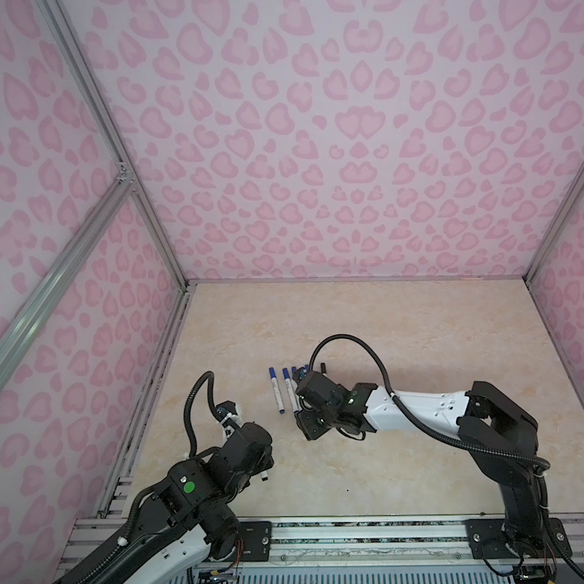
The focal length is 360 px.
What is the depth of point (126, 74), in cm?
79.8
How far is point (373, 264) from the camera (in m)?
1.225
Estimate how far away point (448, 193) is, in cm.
102.8
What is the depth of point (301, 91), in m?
0.835
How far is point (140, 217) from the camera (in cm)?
103.2
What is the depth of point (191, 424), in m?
0.570
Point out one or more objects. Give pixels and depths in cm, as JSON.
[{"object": "aluminium base rail", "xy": [411, 546], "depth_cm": 74.5}, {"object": "aluminium frame strut diagonal", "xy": [123, 186], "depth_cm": 90.1}]
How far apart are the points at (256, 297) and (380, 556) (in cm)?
79.2
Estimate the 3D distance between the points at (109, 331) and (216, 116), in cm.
58.4
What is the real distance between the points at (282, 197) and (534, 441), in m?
0.846
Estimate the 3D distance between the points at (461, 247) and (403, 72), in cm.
55.1
